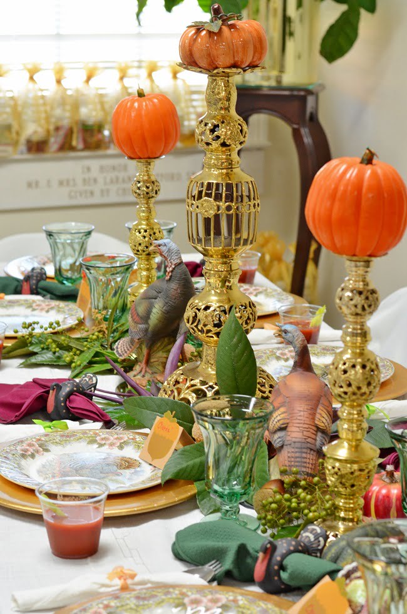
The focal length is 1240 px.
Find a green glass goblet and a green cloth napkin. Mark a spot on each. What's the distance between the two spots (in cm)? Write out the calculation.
Green glass goblet: pixel (231, 449), depth ~ 160.3 cm
Green cloth napkin: pixel (243, 554), depth ~ 155.3 cm
Gap across the image ~ 12.5 cm
Depth gap = 160.3 - 155.3 = 5.0 cm
Distance = sqrt(gap across the image**2 + depth gap**2) = sqrt(12.5**2 + 5.0**2) = 13.5 cm
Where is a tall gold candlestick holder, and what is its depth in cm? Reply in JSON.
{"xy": [217, 237], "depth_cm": 191.1}
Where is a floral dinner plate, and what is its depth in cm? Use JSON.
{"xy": [180, 601], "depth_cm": 145.6}
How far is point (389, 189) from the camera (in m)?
1.515
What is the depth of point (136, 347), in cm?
224.2
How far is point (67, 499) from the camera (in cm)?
163.1
